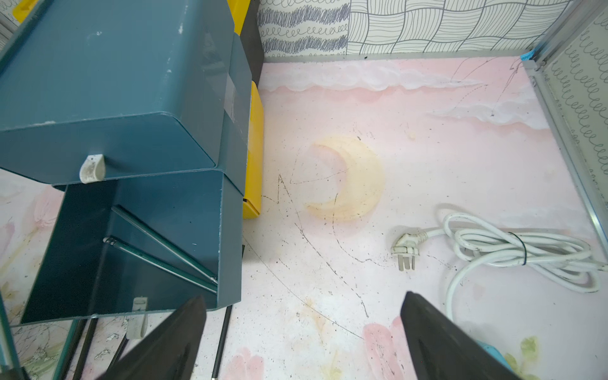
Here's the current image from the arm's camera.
Operator: Measure the sideways offset of the yellow lowest drawer at <252, 199> from the jaws. I need it in mm. Number only. Use signs: + is right.
Robot: -71
Operator: Side of the top drawer at <115, 75> with respect to the end effector: left or right?
Robot: left
Operator: What forward distance along the approach axis separates the fingertips from the yellow lowest drawer at <252, 199> in mm? Number only.
Robot: 198
Operator: After a 50 mm push forward along its pointing axis, is the end effector still shy of the top drawer at <115, 75>? True or false?
Robot: True
